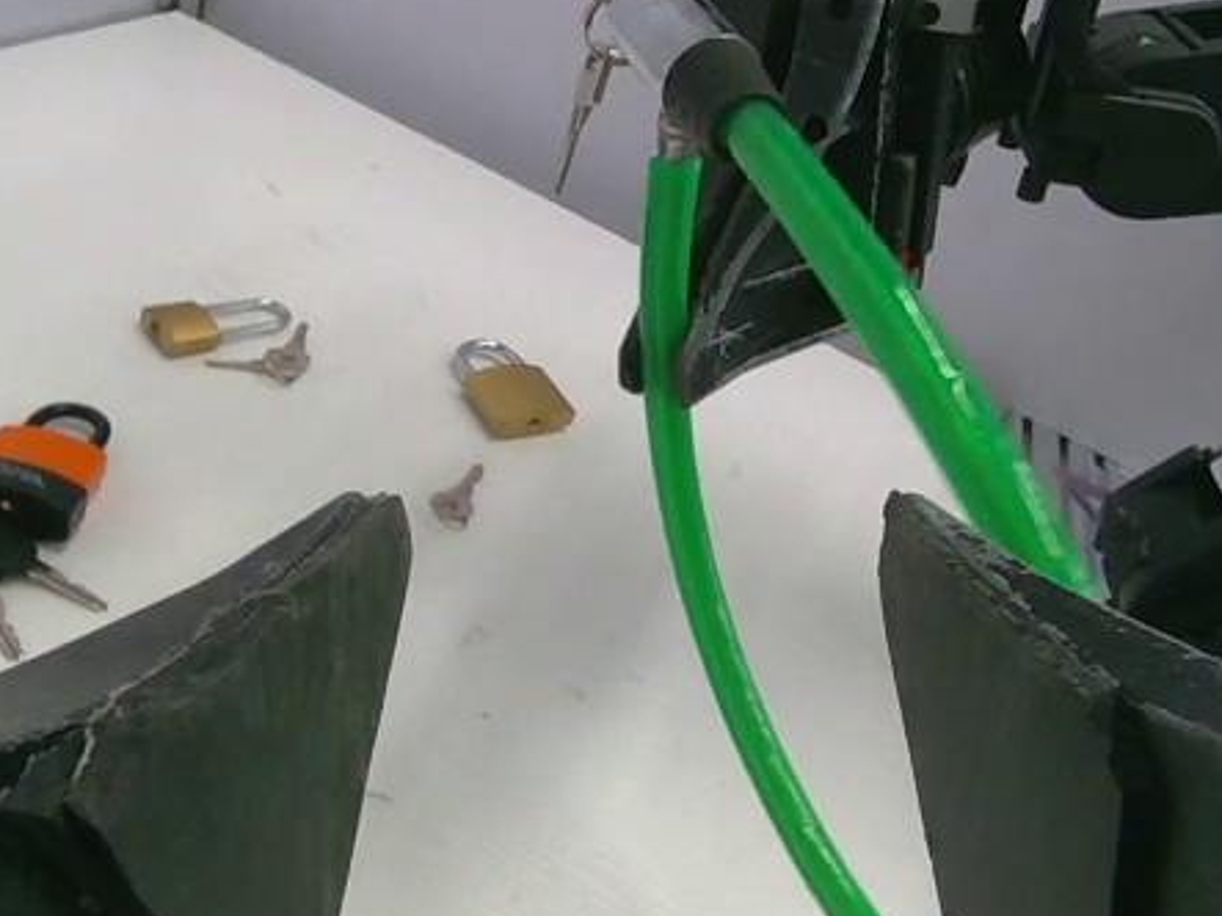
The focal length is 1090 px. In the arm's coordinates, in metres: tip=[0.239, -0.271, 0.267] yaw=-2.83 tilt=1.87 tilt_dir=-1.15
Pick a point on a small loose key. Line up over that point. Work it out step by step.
Small loose key: pixel (459, 500)
Where the gripper would land: below the picture
Error right in the picture ≈ -0.010 m
Error up in the picture ≈ 0.284 m
Picture right, in the arm's axes = (cos(yaw), sin(yaw)) = (cos(-2.83), sin(-2.83)) = (-0.952, -0.307)
Picture up, in the arm's axes = (-sin(yaw), cos(yaw)) = (0.307, -0.952)
Move = error right * picture right + error up * picture up = -0.010 * (-0.952, -0.307) + 0.284 * (0.307, -0.952) = (0.097, -0.267) m
Goal = tip + move = (0.239, -0.271) + (0.097, -0.267) = (0.336, -0.538) m
Distance to move = sqrt(0.097^2 + (-0.267)^2) = 0.284 m
Already lined up (within 0.02 m)? 0.284 >= 0.02, so no
